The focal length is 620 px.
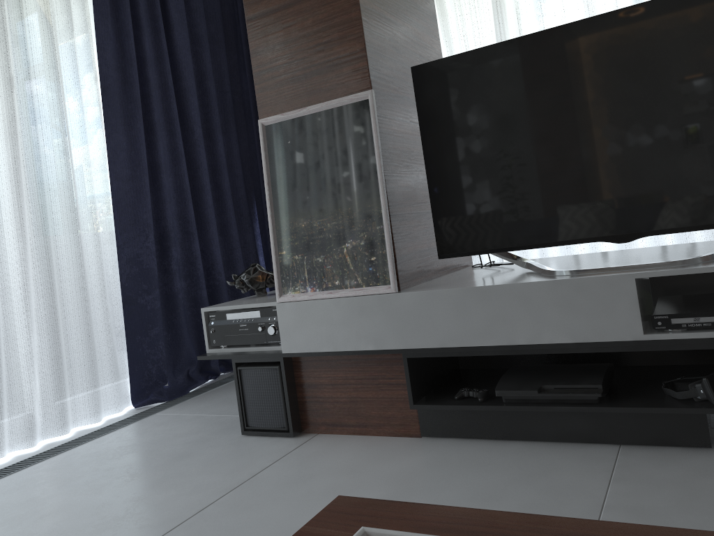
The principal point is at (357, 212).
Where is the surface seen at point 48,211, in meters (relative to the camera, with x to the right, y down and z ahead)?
(-1.45, -0.01, 2.89)

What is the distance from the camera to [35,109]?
2860mm

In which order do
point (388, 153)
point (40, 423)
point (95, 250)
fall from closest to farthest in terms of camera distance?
point (388, 153) < point (40, 423) < point (95, 250)

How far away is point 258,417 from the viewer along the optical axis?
7.78 feet

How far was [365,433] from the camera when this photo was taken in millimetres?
2207

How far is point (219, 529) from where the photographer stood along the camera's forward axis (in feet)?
5.31

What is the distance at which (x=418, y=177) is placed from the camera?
240 centimetres

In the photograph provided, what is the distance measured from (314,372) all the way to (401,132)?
952mm

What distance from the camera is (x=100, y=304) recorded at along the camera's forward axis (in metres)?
3.04

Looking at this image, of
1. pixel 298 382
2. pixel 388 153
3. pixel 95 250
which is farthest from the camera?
pixel 95 250

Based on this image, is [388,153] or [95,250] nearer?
[388,153]

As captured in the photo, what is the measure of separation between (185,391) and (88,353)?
606 millimetres

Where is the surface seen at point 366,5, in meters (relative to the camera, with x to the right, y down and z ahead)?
(0.03, -0.74, 2.20)

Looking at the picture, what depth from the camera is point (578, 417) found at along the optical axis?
72.9 inches

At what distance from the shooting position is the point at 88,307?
2928 mm

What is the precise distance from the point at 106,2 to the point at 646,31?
2694 millimetres

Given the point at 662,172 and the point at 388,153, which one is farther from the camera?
the point at 388,153

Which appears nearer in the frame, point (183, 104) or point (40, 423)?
point (40, 423)

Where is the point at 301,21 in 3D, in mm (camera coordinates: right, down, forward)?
(-205, -704, 2274)

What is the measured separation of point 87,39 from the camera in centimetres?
316

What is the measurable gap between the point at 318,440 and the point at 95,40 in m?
2.35

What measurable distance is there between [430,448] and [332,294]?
0.61m

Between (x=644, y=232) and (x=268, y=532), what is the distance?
4.50 ft
